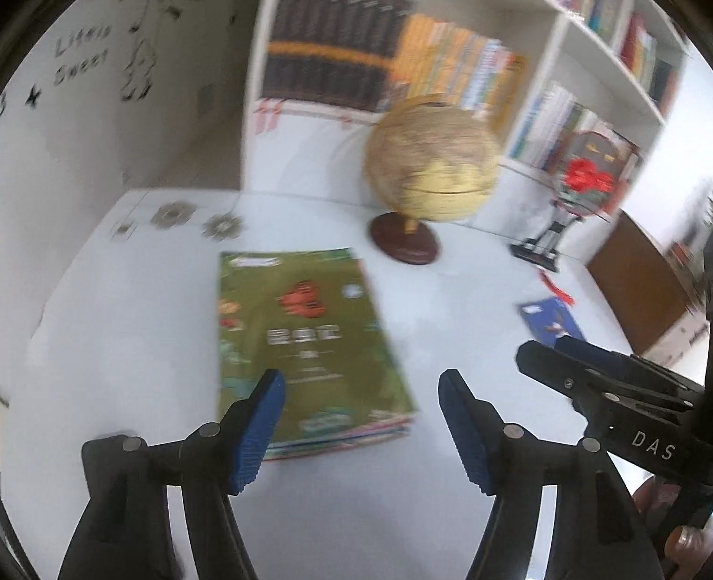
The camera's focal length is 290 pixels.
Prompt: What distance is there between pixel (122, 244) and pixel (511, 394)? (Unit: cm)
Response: 65.5

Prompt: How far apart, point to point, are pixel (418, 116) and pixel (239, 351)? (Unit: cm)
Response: 35.2

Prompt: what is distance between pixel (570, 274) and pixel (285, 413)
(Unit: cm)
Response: 78.8

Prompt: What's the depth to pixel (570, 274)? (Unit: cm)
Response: 63.4

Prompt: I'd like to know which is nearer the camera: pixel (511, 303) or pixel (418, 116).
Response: pixel (418, 116)

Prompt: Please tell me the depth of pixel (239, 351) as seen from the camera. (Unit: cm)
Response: 24.1

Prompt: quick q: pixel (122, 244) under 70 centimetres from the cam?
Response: Yes

